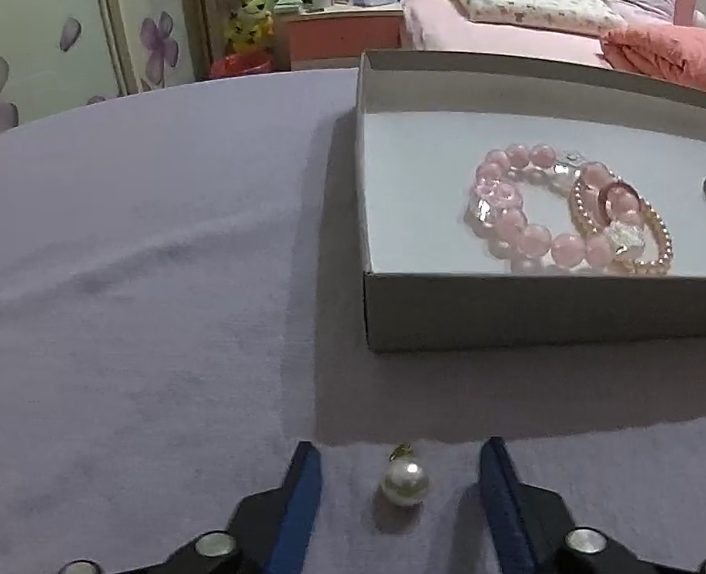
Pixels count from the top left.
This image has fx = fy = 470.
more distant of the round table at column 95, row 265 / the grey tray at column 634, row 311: the round table
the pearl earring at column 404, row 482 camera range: 11.2 centimetres
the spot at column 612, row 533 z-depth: 10.2 centimetres
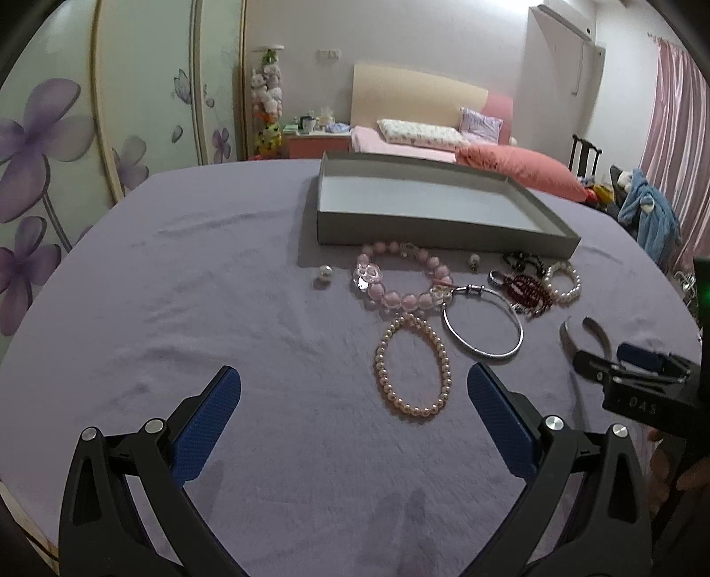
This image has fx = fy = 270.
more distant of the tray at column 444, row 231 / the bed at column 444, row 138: the bed
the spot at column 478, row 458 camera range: 11.8 centimetres
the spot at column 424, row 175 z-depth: 39.0 centimetres
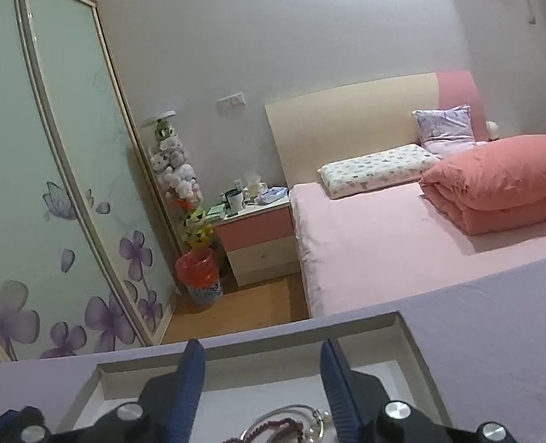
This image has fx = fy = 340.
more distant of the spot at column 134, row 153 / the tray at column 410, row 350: the spot at column 134, row 153
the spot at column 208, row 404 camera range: 26.5 centimetres
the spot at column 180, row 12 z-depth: 187.2 centimetres
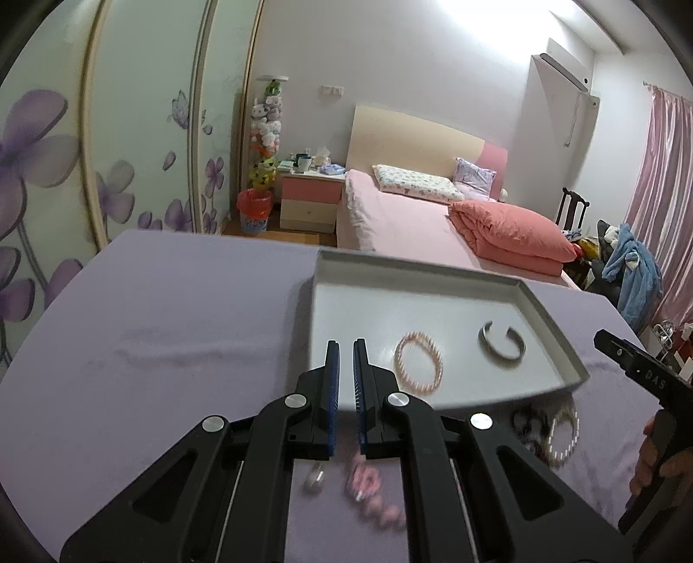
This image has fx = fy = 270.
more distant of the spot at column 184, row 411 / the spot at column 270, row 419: the spot at column 184, row 411
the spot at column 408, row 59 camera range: 153.9 centimetres
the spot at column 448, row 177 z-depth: 206.1 centimetres
